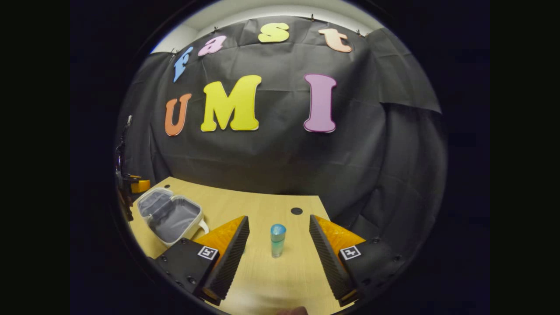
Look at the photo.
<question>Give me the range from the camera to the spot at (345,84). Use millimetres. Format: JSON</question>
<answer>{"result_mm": 583}</answer>
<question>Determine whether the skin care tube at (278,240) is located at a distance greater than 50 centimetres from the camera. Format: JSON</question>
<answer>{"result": false}</answer>
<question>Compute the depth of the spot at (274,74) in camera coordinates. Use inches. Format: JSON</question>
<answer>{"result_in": 22.9}</answer>
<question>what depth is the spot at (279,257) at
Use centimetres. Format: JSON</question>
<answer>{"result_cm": 39.5}</answer>
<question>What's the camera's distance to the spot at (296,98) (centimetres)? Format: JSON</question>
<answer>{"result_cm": 61.9}</answer>
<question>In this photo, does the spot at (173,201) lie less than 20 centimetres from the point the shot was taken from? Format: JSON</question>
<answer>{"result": false}</answer>
